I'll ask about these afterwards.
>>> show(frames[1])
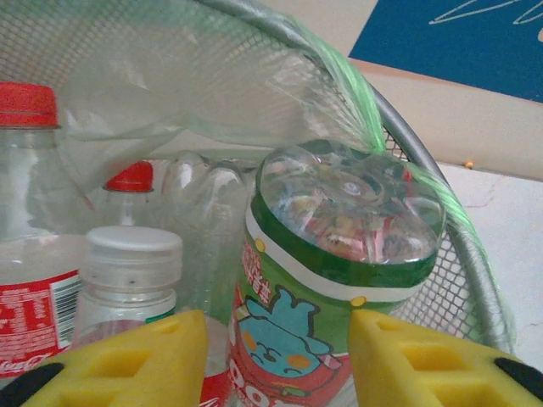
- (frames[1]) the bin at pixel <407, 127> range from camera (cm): 12.9
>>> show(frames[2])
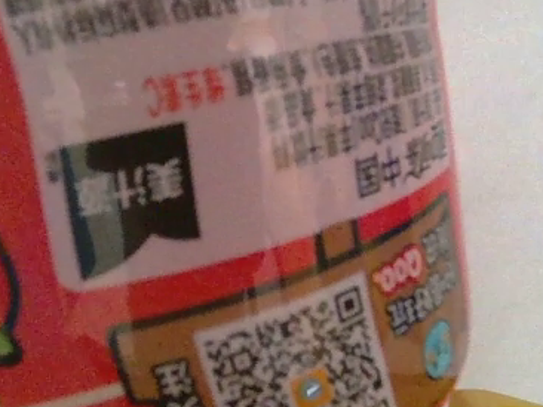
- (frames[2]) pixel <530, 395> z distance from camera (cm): 12.2
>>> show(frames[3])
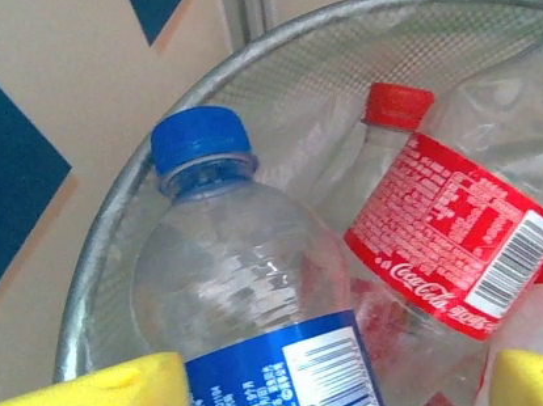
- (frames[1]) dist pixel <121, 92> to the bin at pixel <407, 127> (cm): 13.2
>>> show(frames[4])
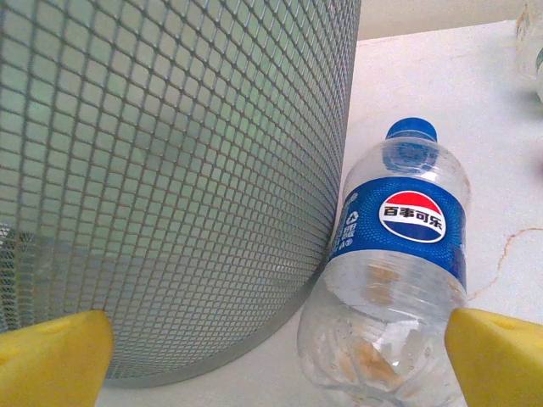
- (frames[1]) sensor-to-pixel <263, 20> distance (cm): 13.5
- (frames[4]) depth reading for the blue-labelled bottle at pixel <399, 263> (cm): 12.0
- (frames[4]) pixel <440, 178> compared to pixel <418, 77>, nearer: pixel <440, 178>
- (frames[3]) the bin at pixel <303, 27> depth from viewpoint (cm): 19.1
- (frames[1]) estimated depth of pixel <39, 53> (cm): 14.0
